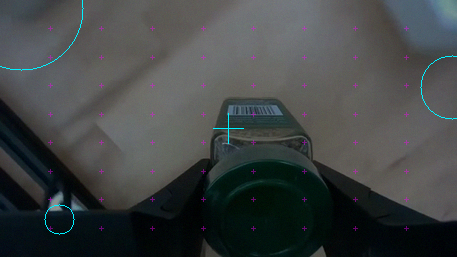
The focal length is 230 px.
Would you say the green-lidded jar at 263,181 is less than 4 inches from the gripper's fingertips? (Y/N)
Y
